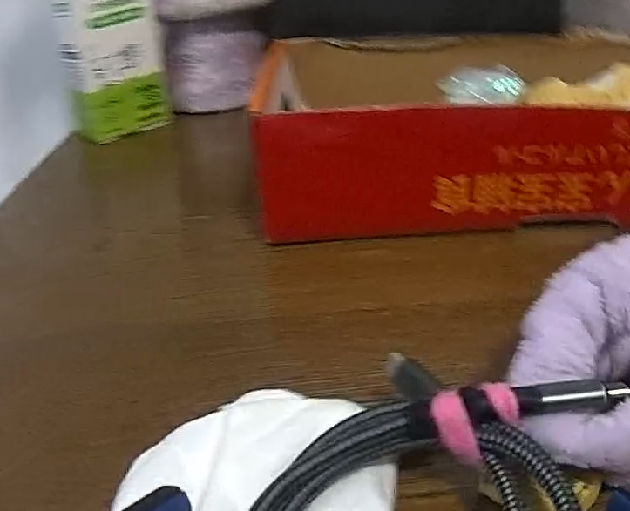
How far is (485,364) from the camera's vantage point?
0.796 ft

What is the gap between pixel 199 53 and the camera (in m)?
0.575

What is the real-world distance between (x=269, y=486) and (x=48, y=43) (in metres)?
0.659

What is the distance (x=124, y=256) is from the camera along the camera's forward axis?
0.353m

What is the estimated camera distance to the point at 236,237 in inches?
14.04

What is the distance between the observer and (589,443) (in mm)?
155

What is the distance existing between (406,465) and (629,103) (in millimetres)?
283

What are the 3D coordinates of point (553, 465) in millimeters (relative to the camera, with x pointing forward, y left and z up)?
(150, -60, -52)

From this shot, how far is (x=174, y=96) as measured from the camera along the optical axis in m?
0.601

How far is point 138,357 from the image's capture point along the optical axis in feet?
0.878

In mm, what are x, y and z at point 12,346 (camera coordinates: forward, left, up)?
(285, 145, -39)

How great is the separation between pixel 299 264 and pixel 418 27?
0.335 meters

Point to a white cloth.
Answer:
[194, 477]

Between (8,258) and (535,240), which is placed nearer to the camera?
(535,240)

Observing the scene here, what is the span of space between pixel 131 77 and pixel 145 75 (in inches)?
0.56

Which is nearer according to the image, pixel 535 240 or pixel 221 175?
pixel 535 240

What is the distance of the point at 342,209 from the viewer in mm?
330

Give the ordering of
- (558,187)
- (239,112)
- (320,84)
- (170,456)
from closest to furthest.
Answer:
(170,456), (558,187), (320,84), (239,112)
